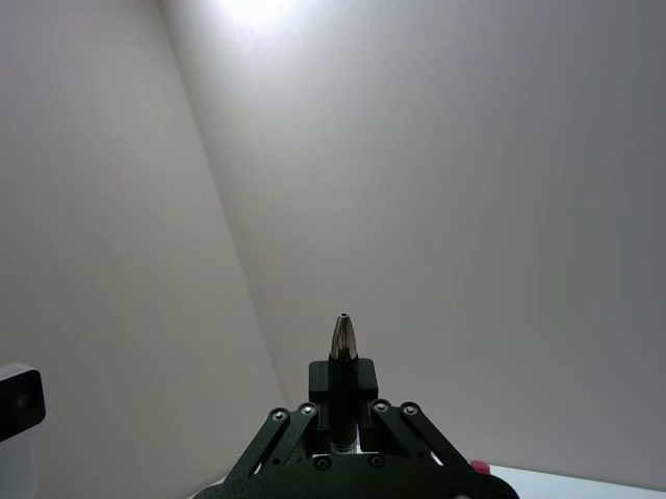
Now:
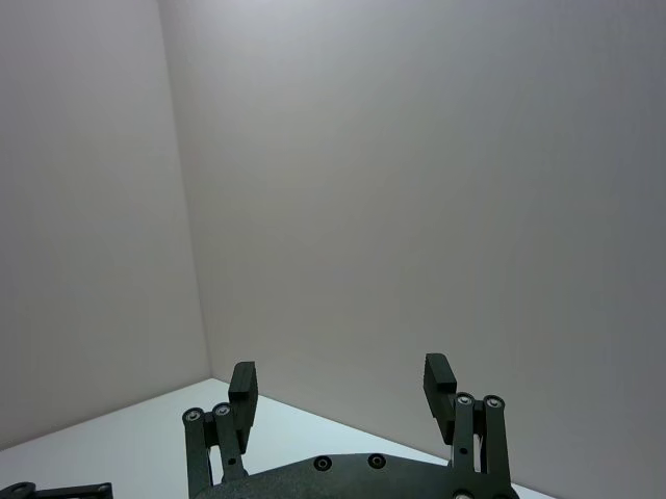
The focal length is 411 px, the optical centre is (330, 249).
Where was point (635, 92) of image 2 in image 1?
[604, 107]
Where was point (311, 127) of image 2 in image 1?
[340, 191]
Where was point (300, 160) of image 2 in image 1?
[337, 221]
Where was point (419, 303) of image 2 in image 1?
[471, 325]
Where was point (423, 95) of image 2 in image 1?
[428, 145]
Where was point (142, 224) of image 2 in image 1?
[211, 304]
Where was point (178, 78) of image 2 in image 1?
[219, 173]
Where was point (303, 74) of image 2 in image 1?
[324, 149]
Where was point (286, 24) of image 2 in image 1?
[302, 111]
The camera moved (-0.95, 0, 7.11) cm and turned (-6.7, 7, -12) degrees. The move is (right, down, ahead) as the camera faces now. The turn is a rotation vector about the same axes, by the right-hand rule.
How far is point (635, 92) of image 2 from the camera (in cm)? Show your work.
Same point in image 1: (604, 107)
Lens distortion: small
Without the rotation = (604, 107) rotated by (6.7, -7, 12) degrees = (572, 118)
Disparity in x = 572 - 635 = -63 px
Pixels from centre = 572 - 330 = 242 px
Depth = (focal length * move right - pixels from centre * move ahead) / disparity = (411 * (-0.95) - 242 * 7.11) / (-63) = (-390.45 - 1720.62) / (-63) = -2111.07 / (-63) = 33.5 cm
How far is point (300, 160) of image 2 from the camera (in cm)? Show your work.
Same point in image 1: (337, 221)
Lens distortion: small
Without the rotation = (337, 221) rotated by (6.7, -7, 12) degrees = (298, 169)
Disparity in y = 169 - 160 = 9 px, too small to triangulate
Depth by eye ≈ 65.8 cm
